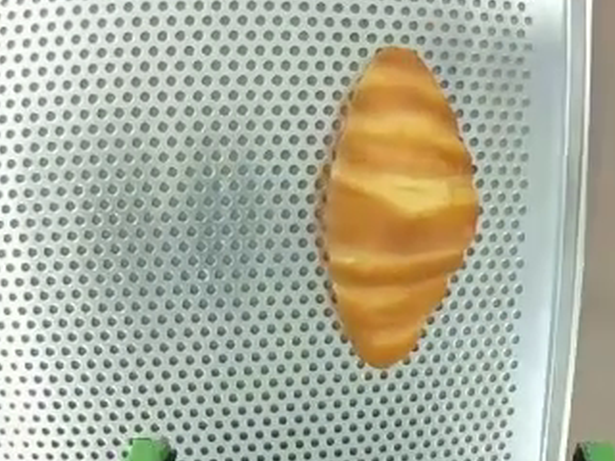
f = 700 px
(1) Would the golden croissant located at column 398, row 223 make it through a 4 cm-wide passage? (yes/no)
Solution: No
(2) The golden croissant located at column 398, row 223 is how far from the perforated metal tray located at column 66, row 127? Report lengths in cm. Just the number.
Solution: 15.9
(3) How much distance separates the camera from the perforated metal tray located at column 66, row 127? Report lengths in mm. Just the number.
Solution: 295
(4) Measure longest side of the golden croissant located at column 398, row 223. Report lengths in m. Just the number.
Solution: 0.134
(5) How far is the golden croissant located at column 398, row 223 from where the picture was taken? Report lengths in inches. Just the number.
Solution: 11.3
